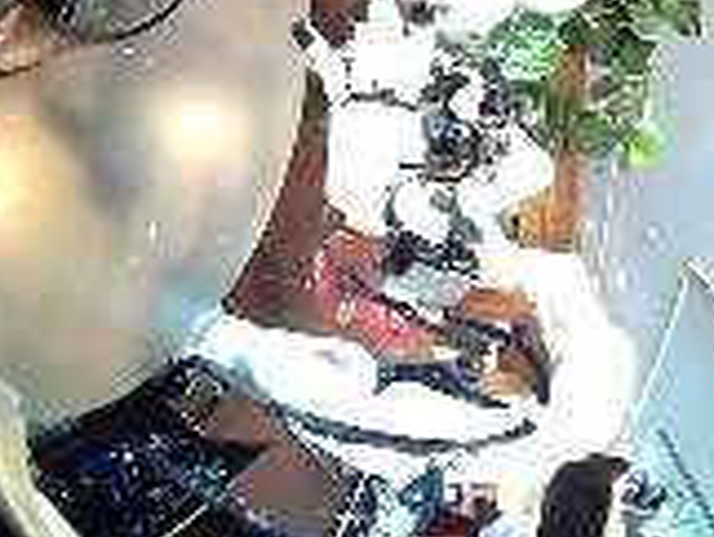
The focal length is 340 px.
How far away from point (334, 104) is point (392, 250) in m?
0.13

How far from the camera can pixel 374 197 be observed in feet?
0.87

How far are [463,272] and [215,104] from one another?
428mm

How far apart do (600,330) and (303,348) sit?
40.1 cm

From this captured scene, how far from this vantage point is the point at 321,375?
0.48 m

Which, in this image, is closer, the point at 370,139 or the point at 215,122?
the point at 370,139

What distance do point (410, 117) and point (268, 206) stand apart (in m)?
0.45

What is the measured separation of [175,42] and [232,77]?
0.12 meters

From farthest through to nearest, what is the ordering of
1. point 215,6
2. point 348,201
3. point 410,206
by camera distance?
point 215,6
point 348,201
point 410,206

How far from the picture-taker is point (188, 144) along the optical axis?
0.44m

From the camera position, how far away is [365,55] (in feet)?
0.76

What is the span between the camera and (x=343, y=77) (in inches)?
10.13

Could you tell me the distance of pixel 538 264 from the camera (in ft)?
1.34

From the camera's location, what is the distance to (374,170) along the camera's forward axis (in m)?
0.26

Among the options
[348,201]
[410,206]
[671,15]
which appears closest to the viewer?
[410,206]

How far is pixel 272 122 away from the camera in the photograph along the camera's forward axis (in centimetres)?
59.2

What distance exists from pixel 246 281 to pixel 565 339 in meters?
1.61

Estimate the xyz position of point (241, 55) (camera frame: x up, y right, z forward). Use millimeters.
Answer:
(313, -208, 474)

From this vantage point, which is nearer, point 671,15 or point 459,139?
point 459,139

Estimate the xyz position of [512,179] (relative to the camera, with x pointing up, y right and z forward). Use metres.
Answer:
(0.105, 0.196, 0.392)

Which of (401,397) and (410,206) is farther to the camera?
(401,397)

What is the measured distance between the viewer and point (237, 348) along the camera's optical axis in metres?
0.55

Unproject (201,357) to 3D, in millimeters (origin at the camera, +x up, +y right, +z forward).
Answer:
(-124, -199, 447)
